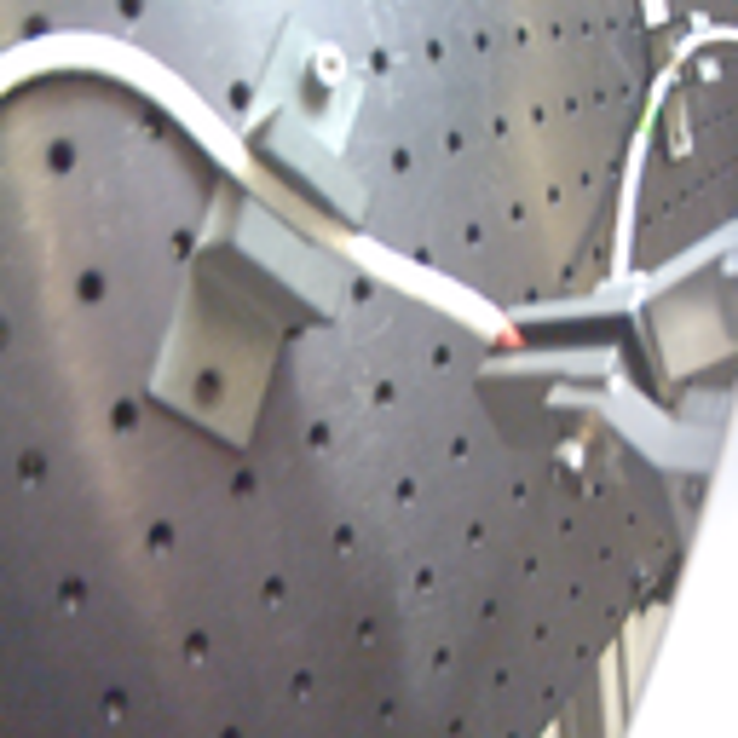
viewer distance to point [54, 216]	127 millimetres
camera range to point [371, 302]	181 millimetres
front-most of point [544, 602], point [233, 221]	point [233, 221]
point [66, 348] distance from viewpoint	130 millimetres
farther from lens, point [20, 123] or point [216, 418]	point [216, 418]
